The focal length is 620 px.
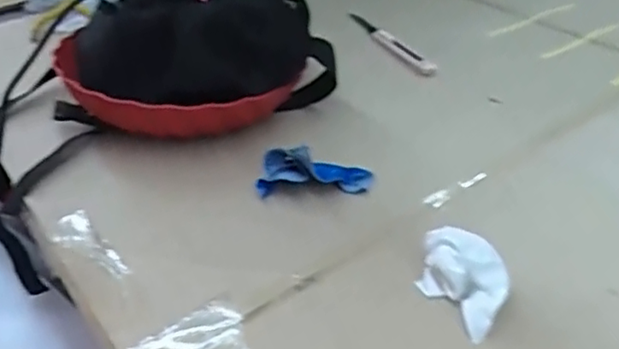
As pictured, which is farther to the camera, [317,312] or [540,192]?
[540,192]

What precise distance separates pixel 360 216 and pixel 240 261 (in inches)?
3.69

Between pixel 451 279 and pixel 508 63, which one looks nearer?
pixel 451 279

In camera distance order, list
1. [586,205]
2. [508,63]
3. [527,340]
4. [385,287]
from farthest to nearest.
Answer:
[508,63] > [586,205] > [385,287] > [527,340]

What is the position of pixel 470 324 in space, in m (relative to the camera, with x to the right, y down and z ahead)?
(0.097, 0.091, 0.375)

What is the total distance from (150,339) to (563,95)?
1.511 feet

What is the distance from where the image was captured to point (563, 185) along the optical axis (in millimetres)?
475

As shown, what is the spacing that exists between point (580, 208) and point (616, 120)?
0.140 meters

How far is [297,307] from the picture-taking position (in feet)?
1.327

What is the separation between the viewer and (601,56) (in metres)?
0.671

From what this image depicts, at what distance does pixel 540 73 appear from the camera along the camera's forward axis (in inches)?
25.72

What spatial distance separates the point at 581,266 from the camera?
40.7 centimetres

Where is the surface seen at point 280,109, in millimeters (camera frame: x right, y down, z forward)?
(-27, -61, 589)

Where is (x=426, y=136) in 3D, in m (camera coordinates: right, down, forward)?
(0.103, -0.034, 0.549)

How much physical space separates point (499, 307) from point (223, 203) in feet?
0.729

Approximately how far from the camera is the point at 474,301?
0.379m

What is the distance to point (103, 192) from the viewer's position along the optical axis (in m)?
0.509

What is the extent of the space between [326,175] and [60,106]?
0.275 meters

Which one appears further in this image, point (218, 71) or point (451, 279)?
point (218, 71)

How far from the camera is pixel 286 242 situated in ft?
1.459

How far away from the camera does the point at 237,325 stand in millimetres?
395

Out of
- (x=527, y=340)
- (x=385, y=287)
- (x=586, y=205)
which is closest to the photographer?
(x=527, y=340)

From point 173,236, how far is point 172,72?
142mm
